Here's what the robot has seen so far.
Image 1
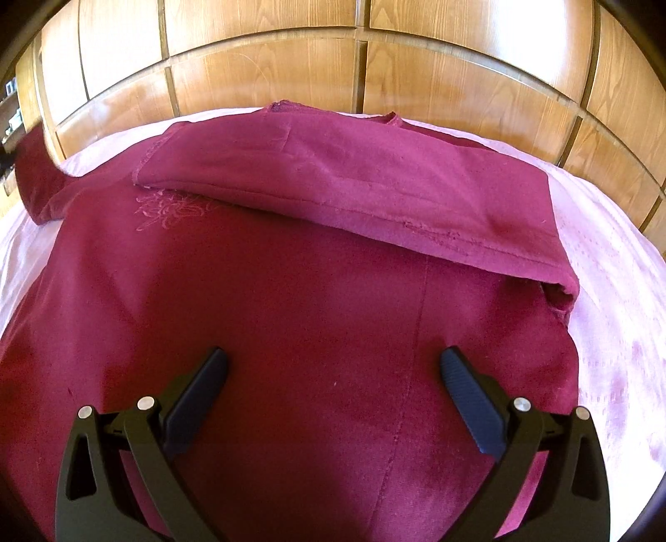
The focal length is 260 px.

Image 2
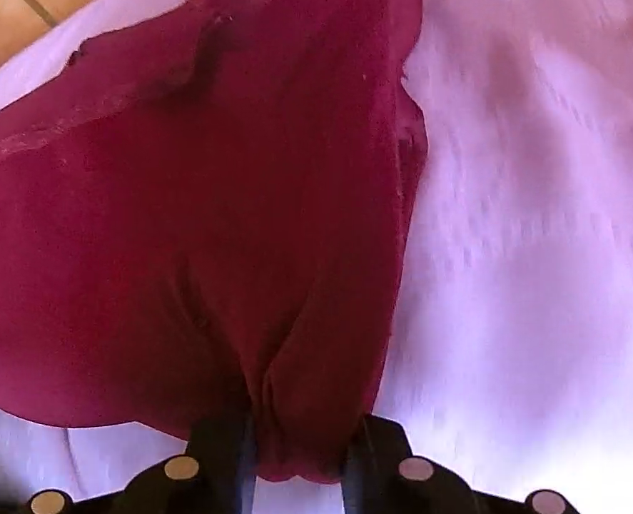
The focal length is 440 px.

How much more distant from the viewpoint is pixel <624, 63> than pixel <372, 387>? 0.06 meters
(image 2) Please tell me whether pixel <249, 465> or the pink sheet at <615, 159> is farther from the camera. The pink sheet at <615, 159>
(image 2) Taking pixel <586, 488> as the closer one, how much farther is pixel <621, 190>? 0.03 meters
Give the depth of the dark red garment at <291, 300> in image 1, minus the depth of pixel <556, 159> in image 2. -0.03 meters
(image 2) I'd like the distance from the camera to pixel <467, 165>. 0.17 meters
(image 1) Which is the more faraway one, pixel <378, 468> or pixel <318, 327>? Pixel <318, 327>
